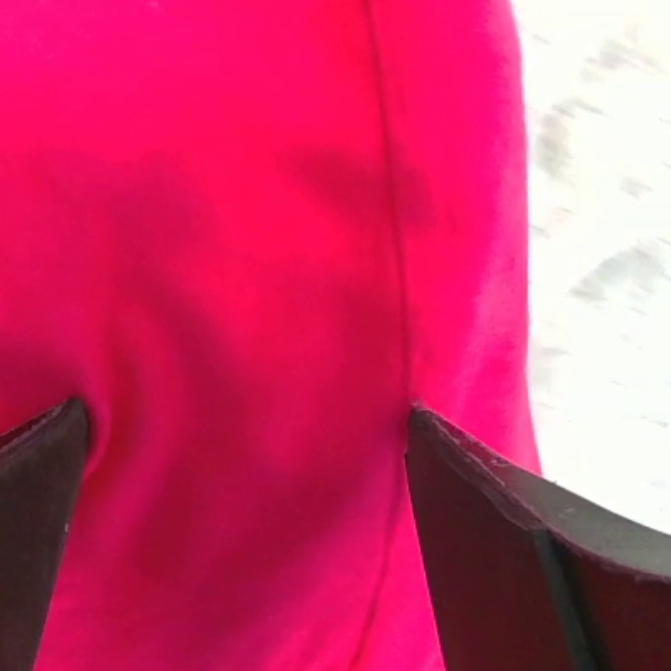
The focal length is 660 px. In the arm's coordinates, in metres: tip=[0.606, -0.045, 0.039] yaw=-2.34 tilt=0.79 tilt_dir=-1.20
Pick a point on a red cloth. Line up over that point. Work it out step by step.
Red cloth: at (192, 185)
Going straight down, the gripper lands at: (225, 405)
Gap right in the picture ~ -0.008 m
Gap up in the picture ~ 0.052 m
Picture right, in the arm's axes = (cos(yaw), sin(yaw)) = (cos(-2.34), sin(-2.34)) = (-0.696, -0.718)
Picture up, in the arm's axes = (-sin(yaw), cos(yaw)) = (0.718, -0.696)
Move = gap right * picture right + gap up * picture up = -0.008 * (-0.696, -0.718) + 0.052 * (0.718, -0.696) = (0.043, -0.030) m
Goal = tip + move = (0.606, -0.045) + (0.043, -0.030) = (0.649, -0.075) m
Length of the move = sqrt(0.043**2 + (-0.030)**2) = 0.052 m
Lined up before the move (within 0.02 m)? 0.052 >= 0.02, so no
